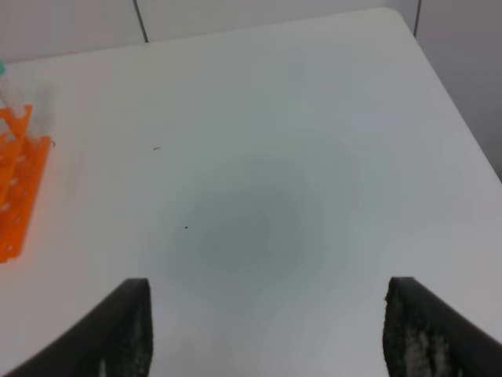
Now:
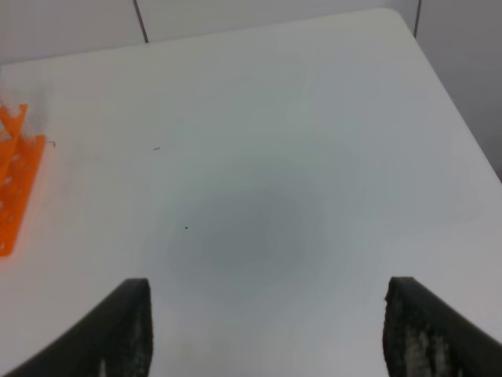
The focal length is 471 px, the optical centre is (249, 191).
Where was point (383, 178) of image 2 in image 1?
[384, 179]
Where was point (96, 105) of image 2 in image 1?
[100, 106]
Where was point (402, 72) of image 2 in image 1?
[403, 73]
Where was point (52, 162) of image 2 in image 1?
[56, 163]
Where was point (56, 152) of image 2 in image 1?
[60, 153]
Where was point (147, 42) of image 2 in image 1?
[146, 42]
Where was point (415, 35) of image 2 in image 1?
[415, 35]
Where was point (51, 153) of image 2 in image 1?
[55, 154]
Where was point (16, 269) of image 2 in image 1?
[23, 269]
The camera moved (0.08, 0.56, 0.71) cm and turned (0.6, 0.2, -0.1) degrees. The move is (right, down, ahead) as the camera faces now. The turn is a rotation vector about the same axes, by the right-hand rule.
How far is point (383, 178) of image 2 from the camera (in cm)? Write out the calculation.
Match in image 1: (384, 179)
Lens distortion: small
Corrected for the turn = (384, 179) rotated by (-0.6, -0.2, 0.1) degrees = (382, 184)
Disparity in y = 184 - 178 = 6 px, too small to triangulate
Depth ≈ 47.2 cm
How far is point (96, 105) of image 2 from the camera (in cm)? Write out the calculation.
Match in image 1: (100, 106)
Lens distortion: small
Corrected for the turn = (100, 106) rotated by (-0.6, -0.2, 0.1) degrees = (99, 111)
Disparity in y = 111 - 105 = 6 px, too small to triangulate
Depth ≈ 60.0 cm
